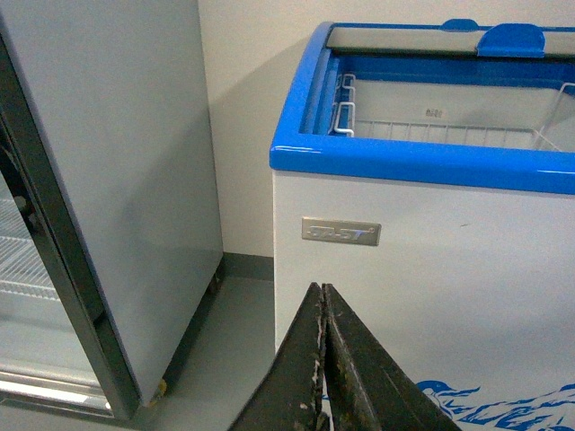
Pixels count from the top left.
Which is the more faraway one, the surface at [318, 365] or the surface at [138, 373]?
I think the surface at [138, 373].
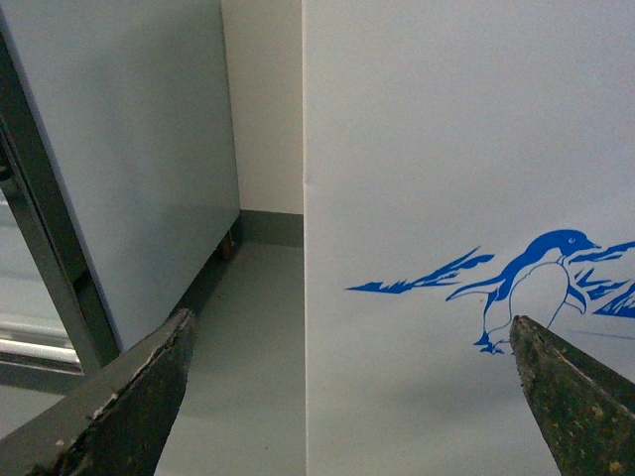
Which is the more faraway one, the surface at [410, 270] or the surface at [611, 428]?
I think the surface at [410, 270].
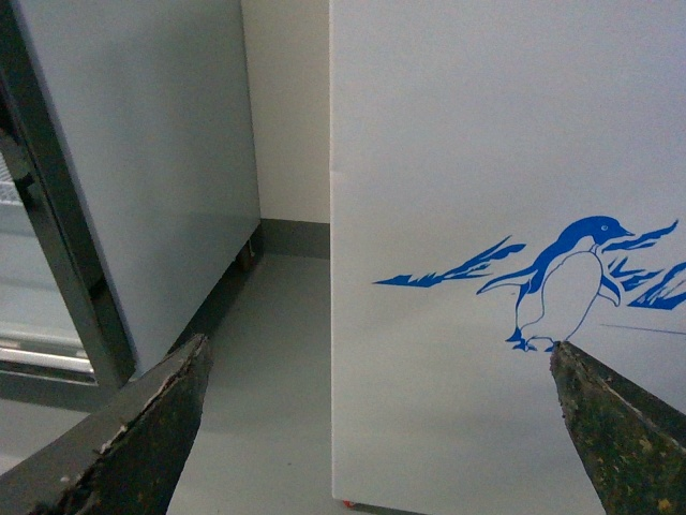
Which is the more faraway one, the surface at [577, 355] or the surface at [263, 117]?
I think the surface at [263, 117].
